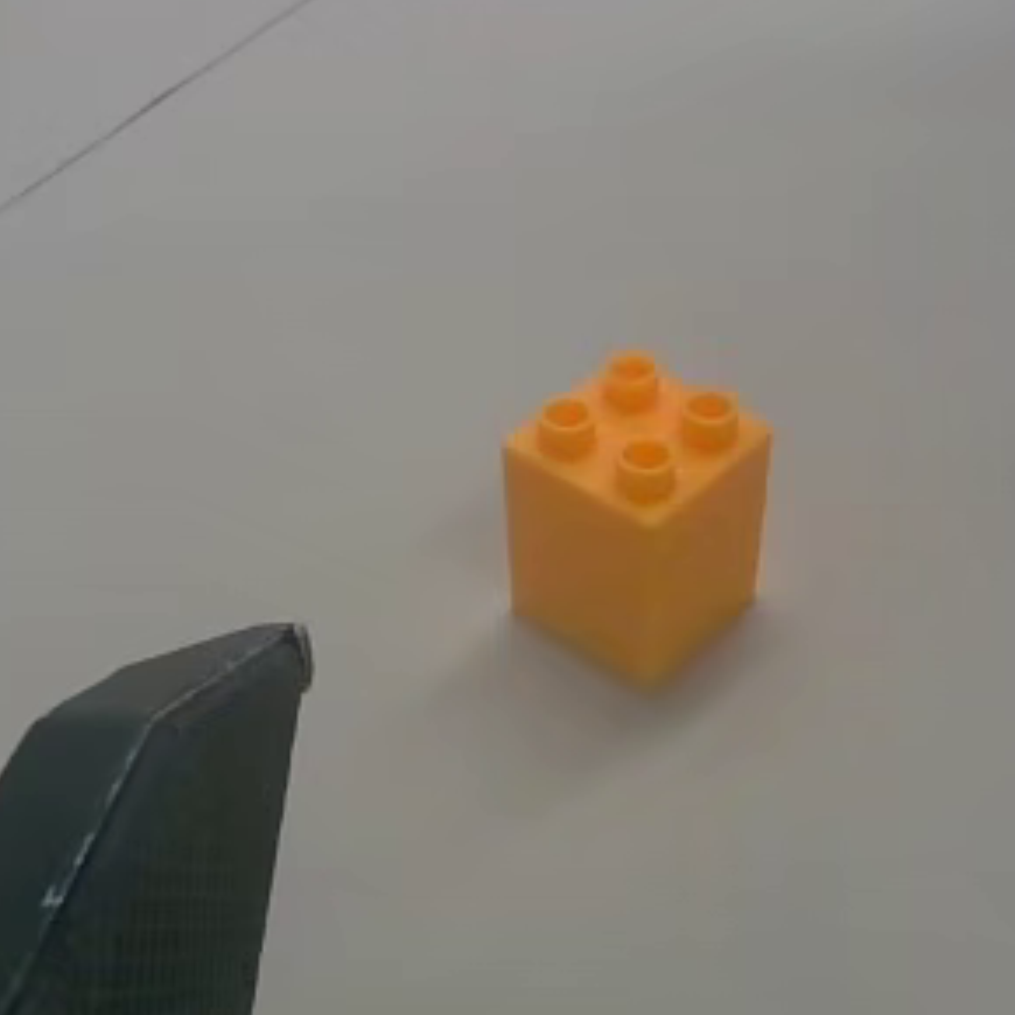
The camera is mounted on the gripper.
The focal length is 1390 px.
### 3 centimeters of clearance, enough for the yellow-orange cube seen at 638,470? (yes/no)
No

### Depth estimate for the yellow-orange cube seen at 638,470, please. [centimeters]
20.0

